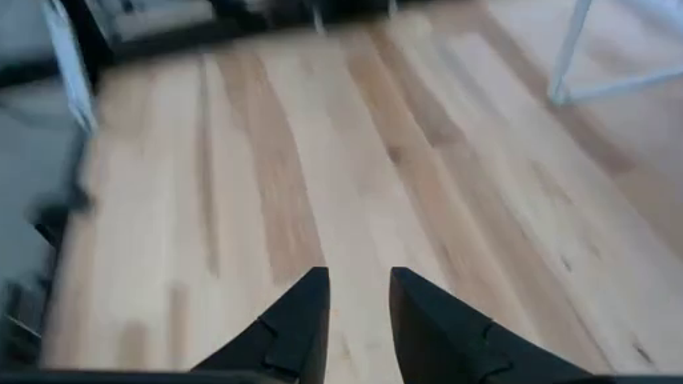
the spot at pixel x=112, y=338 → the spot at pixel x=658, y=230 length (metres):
0.446
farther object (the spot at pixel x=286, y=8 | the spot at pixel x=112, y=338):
spot at pixel x=286, y=8
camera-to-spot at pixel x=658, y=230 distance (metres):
0.360
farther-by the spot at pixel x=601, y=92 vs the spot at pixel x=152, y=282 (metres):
0.120
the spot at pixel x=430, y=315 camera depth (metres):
0.077
